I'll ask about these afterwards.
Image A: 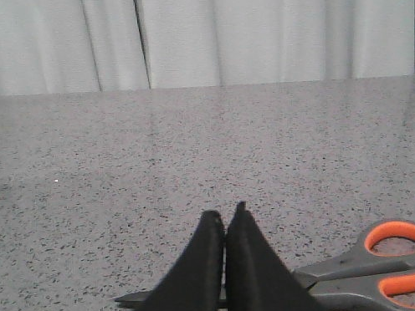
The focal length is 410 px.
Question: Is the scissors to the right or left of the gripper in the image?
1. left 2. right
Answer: 2.

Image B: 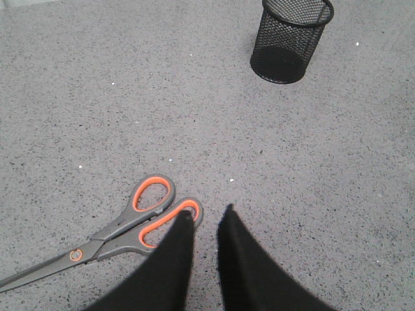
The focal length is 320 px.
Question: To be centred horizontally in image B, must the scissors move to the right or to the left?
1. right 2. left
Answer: 1.

